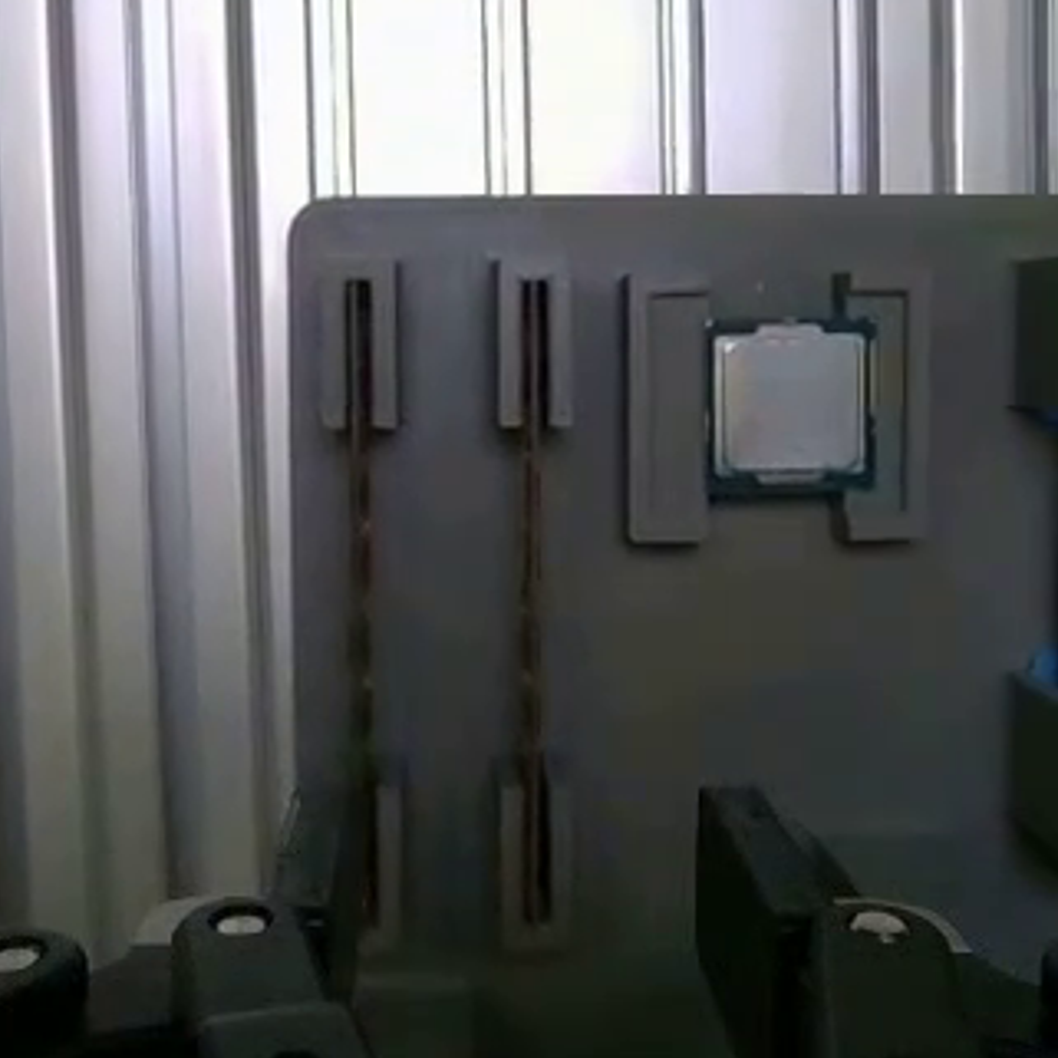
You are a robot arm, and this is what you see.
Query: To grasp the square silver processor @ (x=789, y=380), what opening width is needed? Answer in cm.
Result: 3.2 centimetres
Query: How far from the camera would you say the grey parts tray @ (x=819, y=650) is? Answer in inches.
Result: 11.4 inches
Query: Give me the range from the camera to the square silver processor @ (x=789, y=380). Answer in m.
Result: 0.274 metres
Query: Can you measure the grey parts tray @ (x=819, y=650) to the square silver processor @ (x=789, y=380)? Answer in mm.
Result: 62 millimetres
